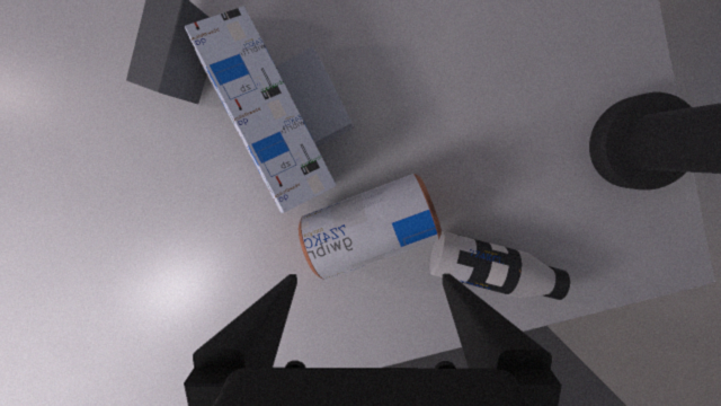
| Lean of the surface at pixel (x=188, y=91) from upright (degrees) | 0 |
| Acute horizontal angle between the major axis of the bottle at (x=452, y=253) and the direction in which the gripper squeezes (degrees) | 15 |
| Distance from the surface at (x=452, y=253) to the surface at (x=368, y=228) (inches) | 3.3 |
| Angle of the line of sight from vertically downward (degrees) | 8 |
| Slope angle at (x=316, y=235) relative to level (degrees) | 28 |
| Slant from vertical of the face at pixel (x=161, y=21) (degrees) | 90 |
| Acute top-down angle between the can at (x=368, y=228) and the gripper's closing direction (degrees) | 21 |
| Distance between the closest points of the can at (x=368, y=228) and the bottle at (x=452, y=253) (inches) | 0.2 |
